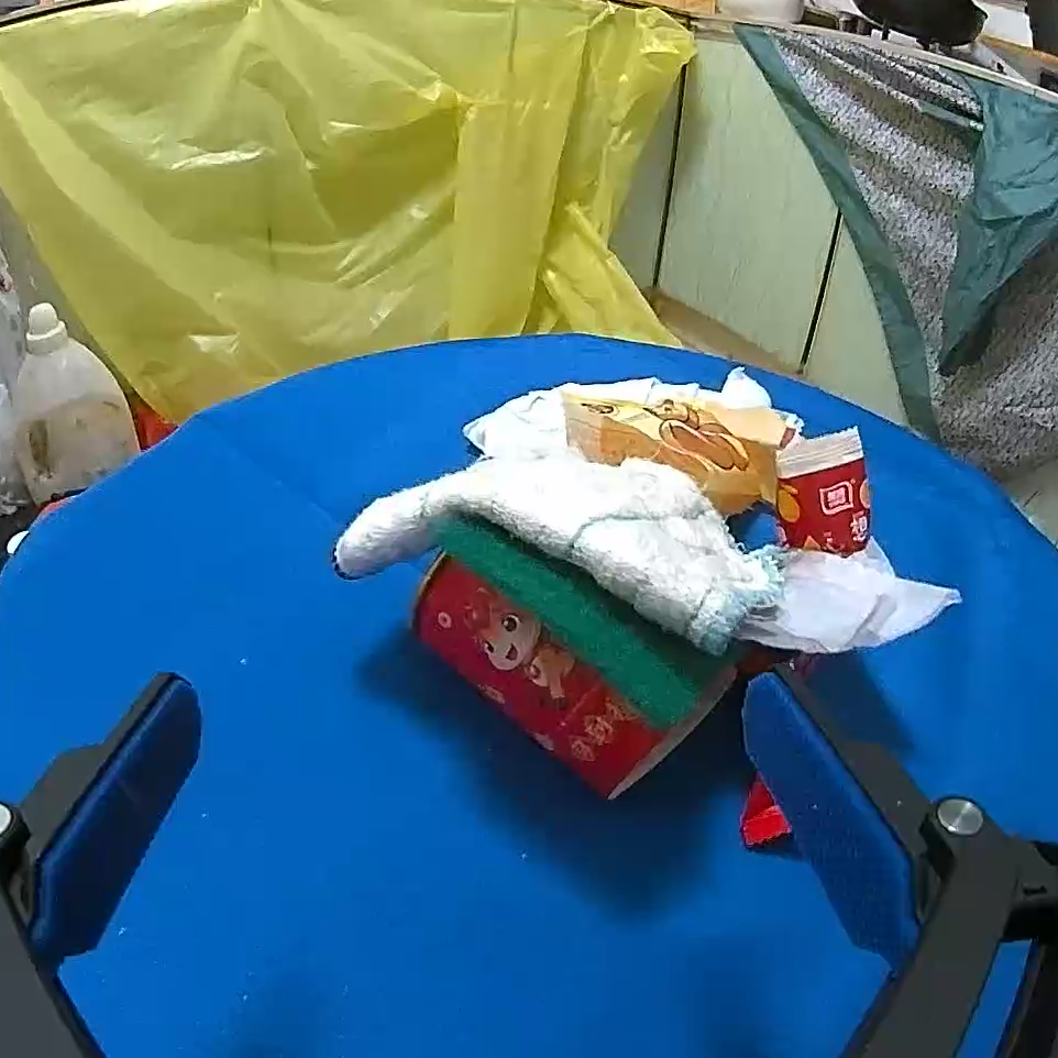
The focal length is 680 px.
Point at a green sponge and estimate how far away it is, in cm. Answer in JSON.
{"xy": [649, 668], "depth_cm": 13.8}
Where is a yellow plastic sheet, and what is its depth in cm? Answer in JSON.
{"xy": [257, 182], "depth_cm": 94.4}
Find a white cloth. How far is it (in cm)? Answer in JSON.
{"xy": [637, 524], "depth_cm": 15.8}
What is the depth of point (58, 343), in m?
0.81
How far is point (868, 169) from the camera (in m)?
0.90
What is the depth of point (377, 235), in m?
1.10
